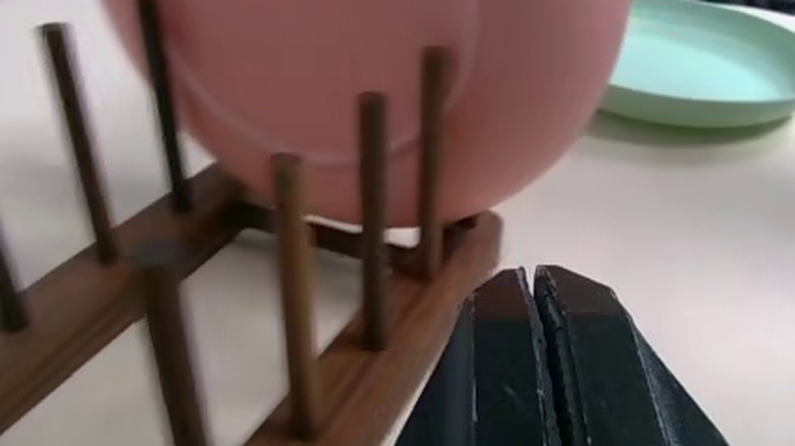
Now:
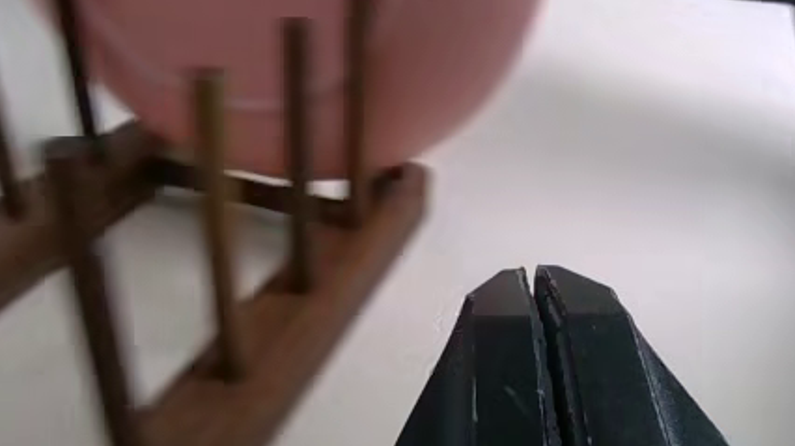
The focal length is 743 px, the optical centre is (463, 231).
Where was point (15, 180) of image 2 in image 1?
[108, 228]
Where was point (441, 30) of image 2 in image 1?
[514, 93]
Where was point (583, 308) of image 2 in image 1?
on the gripper
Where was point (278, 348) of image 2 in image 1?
[350, 407]
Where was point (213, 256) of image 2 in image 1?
[289, 329]
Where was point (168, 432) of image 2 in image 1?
out of view
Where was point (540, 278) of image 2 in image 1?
on the gripper
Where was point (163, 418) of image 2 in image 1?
out of view
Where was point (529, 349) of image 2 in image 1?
on the gripper
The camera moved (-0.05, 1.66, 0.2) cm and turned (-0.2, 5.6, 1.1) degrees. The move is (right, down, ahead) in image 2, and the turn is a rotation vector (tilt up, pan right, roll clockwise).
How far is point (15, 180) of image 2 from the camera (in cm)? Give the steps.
In image 1: (108, 228)
Lens distortion: small
With the camera's turn undone = (108, 228) rotated by (0.2, -5.6, -1.1) degrees = (14, 233)
Parallax in y = 233 − 180 = 53 px
Pixels from centre = 233 − 231 = 2 px
Depth = (focal length × move down − pixels from centre × move ahead) / parallax = (743 × 1.66 − 2 × 0.2) / 53 = (1233.38 − 0.4) / 53 = 1232.98 / 53 = 23.3 cm
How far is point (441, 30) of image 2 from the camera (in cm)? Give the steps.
In image 1: (514, 93)
Lens distortion: small
With the camera's turn undone = (514, 93) rotated by (0.2, -5.6, -1.1) degrees = (439, 90)
Parallax in y = 90 − 30 = 60 px
Pixels from centre = 90 − 231 = -141 px
Depth = (focal length × move down − pixels from centre × move ahead) / parallax = (743 × 1.66 − (-141) × 0.2) / 60 = (1233.38 − (-28.2)) / 60 = 1261.58 / 60 = 21.0 cm
